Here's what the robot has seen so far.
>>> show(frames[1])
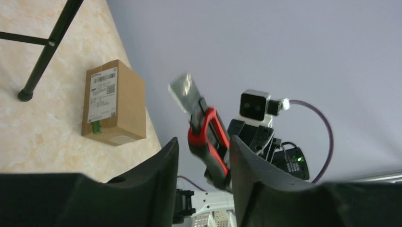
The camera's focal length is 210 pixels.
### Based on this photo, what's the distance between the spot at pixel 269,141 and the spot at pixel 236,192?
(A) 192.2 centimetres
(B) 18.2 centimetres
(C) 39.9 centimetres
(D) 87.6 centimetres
B

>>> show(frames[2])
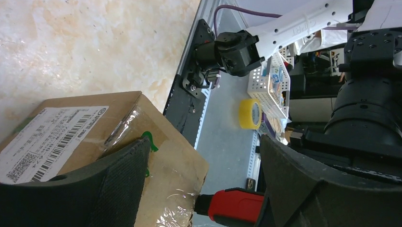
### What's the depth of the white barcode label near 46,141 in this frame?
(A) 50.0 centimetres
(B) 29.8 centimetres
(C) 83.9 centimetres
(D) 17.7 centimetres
D

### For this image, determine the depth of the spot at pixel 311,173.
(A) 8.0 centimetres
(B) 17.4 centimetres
A

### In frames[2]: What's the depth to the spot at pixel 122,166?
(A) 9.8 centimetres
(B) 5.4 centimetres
A

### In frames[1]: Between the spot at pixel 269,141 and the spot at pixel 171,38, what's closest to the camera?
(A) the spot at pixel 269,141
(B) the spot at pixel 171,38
A

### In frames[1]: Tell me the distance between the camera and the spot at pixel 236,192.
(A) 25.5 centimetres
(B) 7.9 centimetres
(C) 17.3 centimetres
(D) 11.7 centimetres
D

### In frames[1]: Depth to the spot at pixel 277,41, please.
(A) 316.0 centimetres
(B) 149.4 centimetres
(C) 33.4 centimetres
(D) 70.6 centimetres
D

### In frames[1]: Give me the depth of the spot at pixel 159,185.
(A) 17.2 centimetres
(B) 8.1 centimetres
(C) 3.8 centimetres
B

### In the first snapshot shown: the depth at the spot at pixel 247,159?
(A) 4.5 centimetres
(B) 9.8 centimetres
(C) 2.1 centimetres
B

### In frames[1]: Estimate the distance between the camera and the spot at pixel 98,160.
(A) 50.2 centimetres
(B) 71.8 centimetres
A

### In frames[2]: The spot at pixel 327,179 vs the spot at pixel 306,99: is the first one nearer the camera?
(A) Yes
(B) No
A

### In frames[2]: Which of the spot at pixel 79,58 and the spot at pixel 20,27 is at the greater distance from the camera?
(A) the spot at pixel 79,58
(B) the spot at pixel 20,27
A

